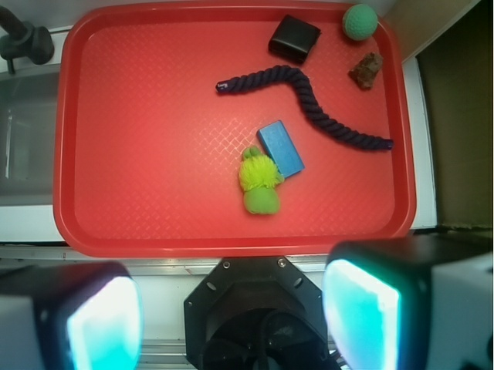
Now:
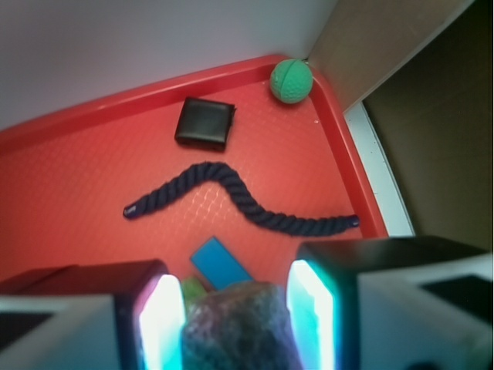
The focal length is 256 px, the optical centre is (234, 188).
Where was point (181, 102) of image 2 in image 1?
[278, 21]
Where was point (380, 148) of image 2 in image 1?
[423, 100]
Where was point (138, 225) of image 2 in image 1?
[223, 100]
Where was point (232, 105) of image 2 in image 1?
[319, 30]
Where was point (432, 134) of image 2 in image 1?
[466, 88]
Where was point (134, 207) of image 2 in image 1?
[225, 84]
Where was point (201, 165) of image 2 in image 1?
[284, 66]
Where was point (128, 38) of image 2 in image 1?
out of view
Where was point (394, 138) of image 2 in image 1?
[436, 93]
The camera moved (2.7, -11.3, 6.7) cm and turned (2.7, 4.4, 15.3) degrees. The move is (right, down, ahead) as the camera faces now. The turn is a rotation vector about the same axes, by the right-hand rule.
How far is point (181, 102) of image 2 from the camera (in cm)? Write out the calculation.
Same point in image 1: (278, 21)
Lens distortion: too large to triangulate
Estimated depth: about 25.2 cm
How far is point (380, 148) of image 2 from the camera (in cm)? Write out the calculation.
Same point in image 1: (423, 100)
Lens distortion: too large to triangulate
Estimated depth: about 26.5 cm
